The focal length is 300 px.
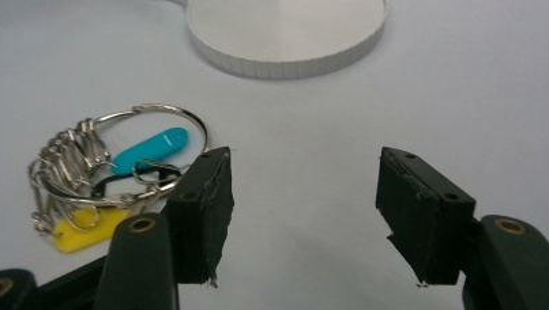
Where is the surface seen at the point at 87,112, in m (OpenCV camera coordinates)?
(-0.130, -0.030, 0.208)

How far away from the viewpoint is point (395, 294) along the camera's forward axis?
0.130m

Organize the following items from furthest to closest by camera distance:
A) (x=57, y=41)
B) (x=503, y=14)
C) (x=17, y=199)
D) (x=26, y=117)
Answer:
1. (x=57, y=41)
2. (x=503, y=14)
3. (x=26, y=117)
4. (x=17, y=199)

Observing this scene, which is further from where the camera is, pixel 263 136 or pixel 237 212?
pixel 263 136

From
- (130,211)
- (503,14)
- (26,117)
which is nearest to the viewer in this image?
(130,211)

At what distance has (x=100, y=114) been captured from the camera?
206 millimetres

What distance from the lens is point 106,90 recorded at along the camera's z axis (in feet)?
0.722

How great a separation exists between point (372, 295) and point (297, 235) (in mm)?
43

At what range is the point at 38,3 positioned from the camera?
30.4 cm

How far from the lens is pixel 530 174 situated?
0.158 m

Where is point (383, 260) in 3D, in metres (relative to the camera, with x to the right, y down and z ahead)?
(0.051, 0.050, 0.138)

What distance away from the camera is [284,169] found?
0.171 metres

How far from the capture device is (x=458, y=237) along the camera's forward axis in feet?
0.229

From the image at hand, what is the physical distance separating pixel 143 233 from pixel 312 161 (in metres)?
0.120

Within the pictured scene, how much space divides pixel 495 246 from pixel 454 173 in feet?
0.380

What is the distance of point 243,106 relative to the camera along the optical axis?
201 millimetres

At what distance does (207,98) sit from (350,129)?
100mm

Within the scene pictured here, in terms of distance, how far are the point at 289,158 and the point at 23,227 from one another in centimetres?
14.9

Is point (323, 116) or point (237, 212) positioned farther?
point (323, 116)

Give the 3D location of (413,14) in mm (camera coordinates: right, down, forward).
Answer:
(120, -122, 250)

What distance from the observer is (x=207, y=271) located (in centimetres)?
7.5

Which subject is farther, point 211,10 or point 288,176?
point 211,10

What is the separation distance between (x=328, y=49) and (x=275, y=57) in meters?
0.039
